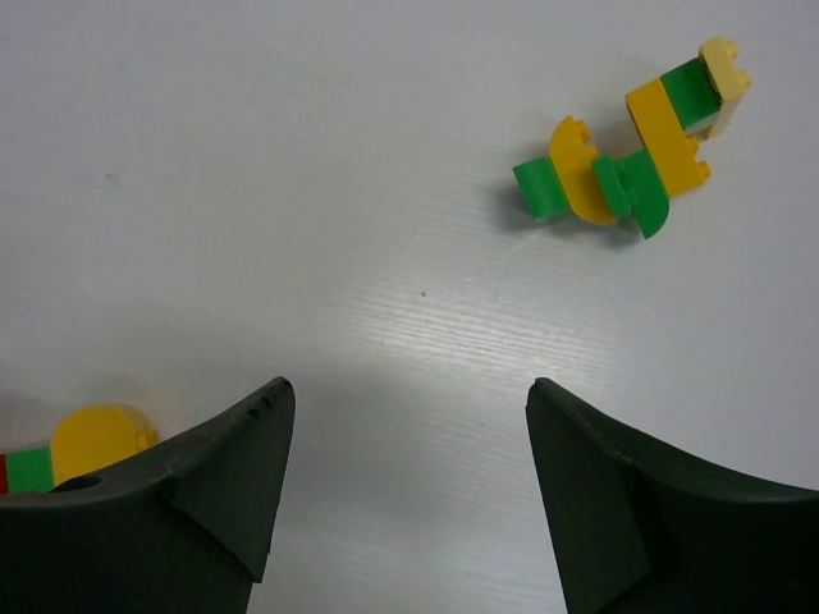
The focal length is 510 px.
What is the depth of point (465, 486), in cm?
29.6
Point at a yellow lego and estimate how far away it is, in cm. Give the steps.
Pixel: (572, 156)
Endpoints: (561, 122), (600, 223)
Size in pixels = √((600 − 561)² + (223 − 122)²) = 108 px
True size ≈ 6.0 cm
Distance from the camera = focal length × true size / size in pixels = 510 × 6.0 / 108 = 28.3 cm
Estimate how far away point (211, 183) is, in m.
0.301
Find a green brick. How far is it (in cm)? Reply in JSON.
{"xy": [30, 472], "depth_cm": 25.0}
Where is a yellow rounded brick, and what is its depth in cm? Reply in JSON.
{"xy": [97, 435], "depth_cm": 25.4}
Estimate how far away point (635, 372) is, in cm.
31.0
